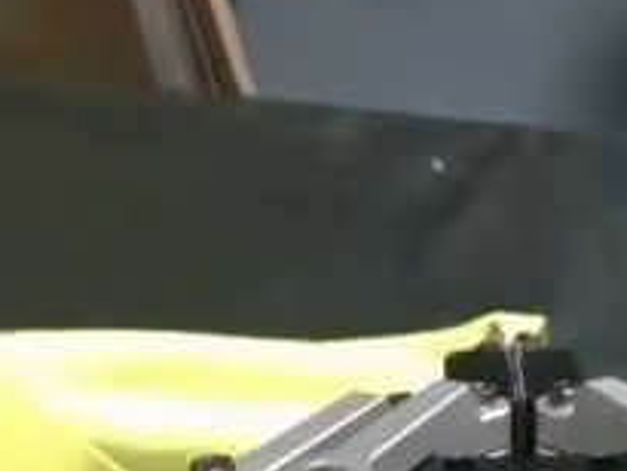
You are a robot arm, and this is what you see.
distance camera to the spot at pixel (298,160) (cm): 46.8
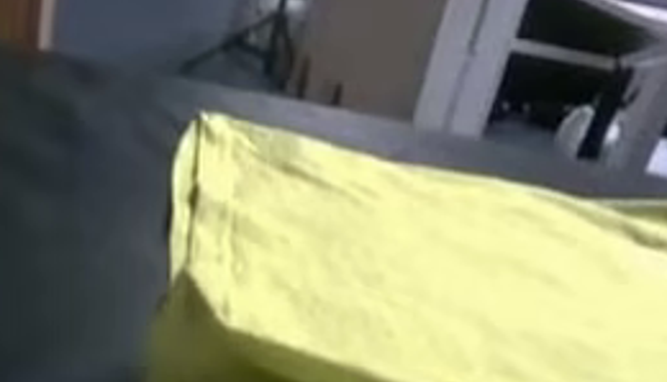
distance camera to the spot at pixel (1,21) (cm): 105.7
